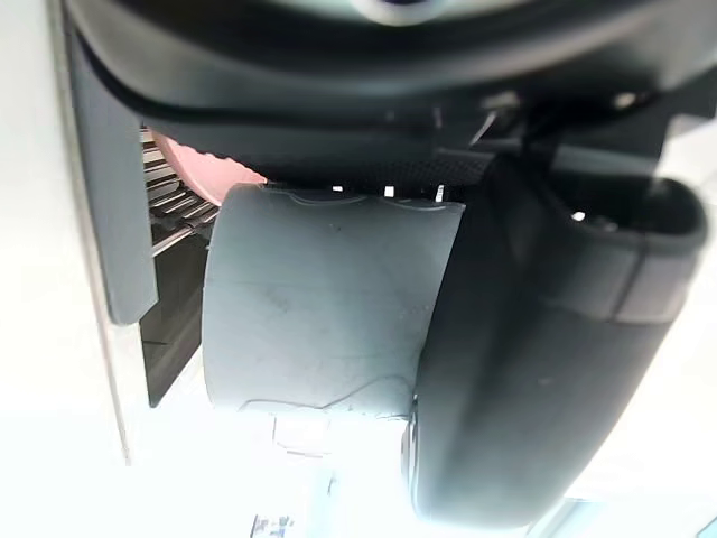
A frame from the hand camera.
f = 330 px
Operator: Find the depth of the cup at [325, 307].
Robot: 8.4 centimetres, roughly.
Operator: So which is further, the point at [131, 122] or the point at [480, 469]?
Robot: The point at [131, 122] is further away.
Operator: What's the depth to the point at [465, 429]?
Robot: 6.2 centimetres, roughly.
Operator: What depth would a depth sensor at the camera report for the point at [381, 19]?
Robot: It's roughly 4.5 centimetres from the lens.
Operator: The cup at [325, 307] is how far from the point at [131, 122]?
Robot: Around 15.4 centimetres, point to point.
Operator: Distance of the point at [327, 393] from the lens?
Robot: That's 8.6 centimetres.
